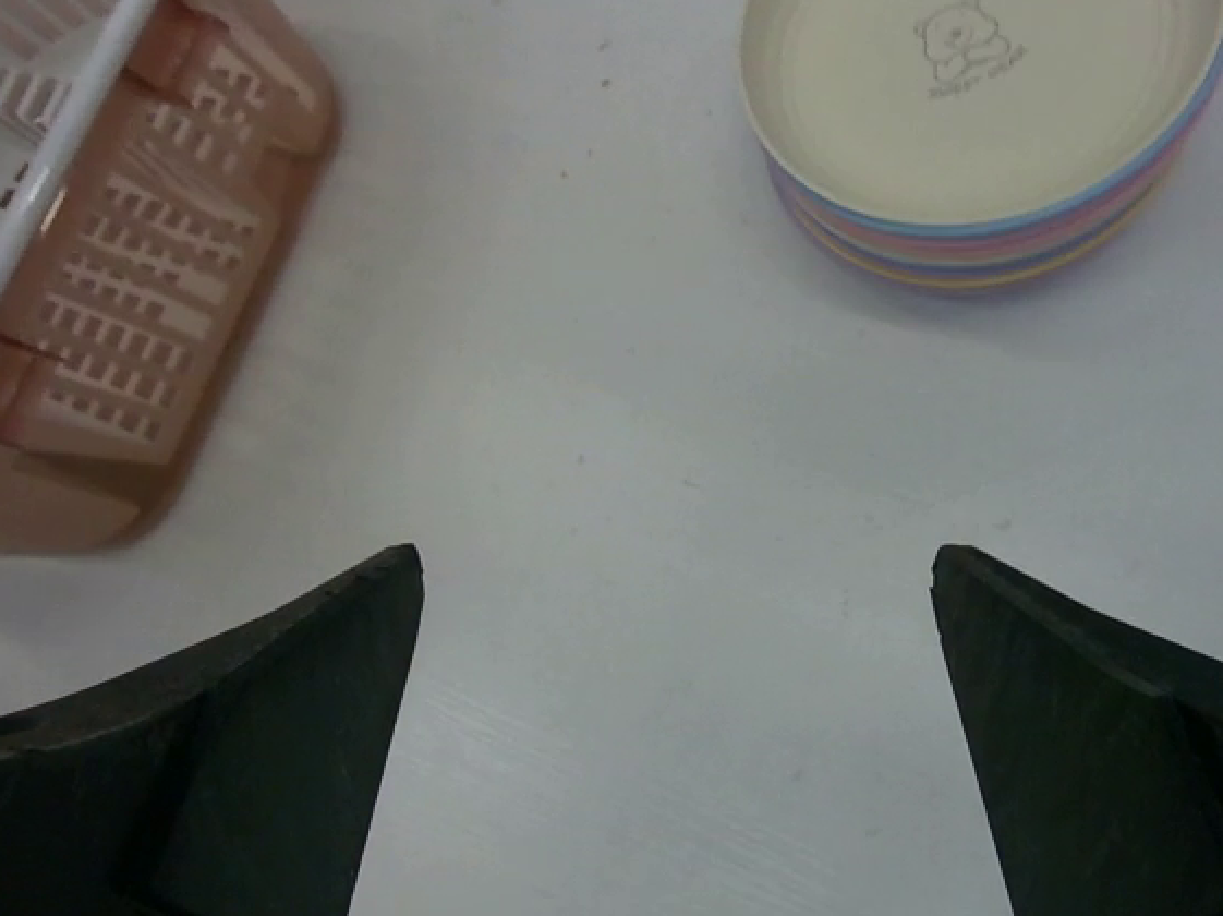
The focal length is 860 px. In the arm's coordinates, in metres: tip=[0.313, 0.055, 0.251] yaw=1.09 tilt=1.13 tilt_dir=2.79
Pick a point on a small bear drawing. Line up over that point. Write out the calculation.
Small bear drawing: at (962, 35)
Going straight down, the gripper lands at: (823, 633)
Error right in the image ~ 0.081 m
Error up in the image ~ 0.261 m
Image right, in the arm's axes = (cos(yaw), sin(yaw)) = (cos(1.09), sin(1.09)) = (0.462, 0.887)
Image up, in the arm's axes = (-sin(yaw), cos(yaw)) = (-0.887, 0.462)
Move = error right * image right + error up * image up = 0.081 * (0.462, 0.887) + 0.261 * (-0.887, 0.462) = (-0.194, 0.192) m
Goal = tip + move = (0.313, 0.055) + (-0.194, 0.192) = (0.119, 0.247) m
Distance to move = sqrt((-0.194)**2 + 0.192**2) = 0.273 m
Lined up already (within 0.02 m)? 0.273 >= 0.02, so no
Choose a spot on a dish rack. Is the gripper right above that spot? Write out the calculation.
Dish rack: at (158, 116)
Going straight down, the gripper lands at: (823, 633)
Error right in the image ~ -0.294 m
Error up in the image ~ 0.241 m
Image right, in the arm's axes = (cos(yaw), sin(yaw)) = (cos(1.09), sin(1.09)) = (0.462, 0.887)
Image up, in the arm's axes = (-sin(yaw), cos(yaw)) = (-0.887, 0.462)
Move = error right * image right + error up * image up = -0.294 * (0.462, 0.887) + 0.241 * (-0.887, 0.462) = (-0.350, -0.149) m
Goal = tip + move = (0.313, 0.055) + (-0.350, -0.149) = (-0.037, -0.094) m
Distance to move = sqrt((-0.350)**2 + (-0.149)**2) = 0.380 m
Lined up (within 0.02 m)? 0.380 >= 0.02, so no
